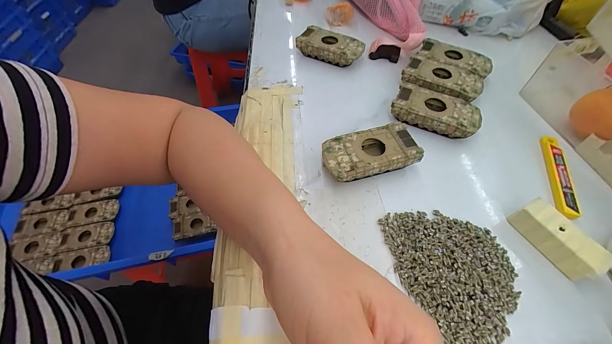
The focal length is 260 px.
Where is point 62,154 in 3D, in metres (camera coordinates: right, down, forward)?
(-0.172, -0.012, 0.184)

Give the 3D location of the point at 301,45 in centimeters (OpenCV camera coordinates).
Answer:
(-0.6, -18.9, 38.9)

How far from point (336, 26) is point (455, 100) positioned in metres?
0.255

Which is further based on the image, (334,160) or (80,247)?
(80,247)

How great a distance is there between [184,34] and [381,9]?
69.7cm

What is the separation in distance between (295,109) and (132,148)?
0.616 ft

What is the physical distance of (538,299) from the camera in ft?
0.697

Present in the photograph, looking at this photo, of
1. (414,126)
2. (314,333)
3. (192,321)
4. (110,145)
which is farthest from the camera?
(192,321)

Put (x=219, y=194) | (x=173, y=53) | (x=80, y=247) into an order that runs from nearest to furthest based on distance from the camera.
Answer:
(x=219, y=194) → (x=80, y=247) → (x=173, y=53)

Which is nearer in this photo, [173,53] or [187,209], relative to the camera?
[187,209]

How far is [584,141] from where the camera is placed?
0.286 metres

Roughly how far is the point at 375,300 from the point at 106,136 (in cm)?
22.6

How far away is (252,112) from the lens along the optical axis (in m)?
0.335

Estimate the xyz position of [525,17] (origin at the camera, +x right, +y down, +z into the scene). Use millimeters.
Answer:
(348, -245, 412)

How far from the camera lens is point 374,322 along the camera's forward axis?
0.361 ft

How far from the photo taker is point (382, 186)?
272 millimetres

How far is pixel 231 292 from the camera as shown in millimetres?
211

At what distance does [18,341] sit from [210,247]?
0.310 metres

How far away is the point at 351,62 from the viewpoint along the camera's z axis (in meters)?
0.373

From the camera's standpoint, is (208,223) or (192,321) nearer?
(192,321)

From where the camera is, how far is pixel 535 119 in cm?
32.4

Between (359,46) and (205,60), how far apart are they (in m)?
1.155

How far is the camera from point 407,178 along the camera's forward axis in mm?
279
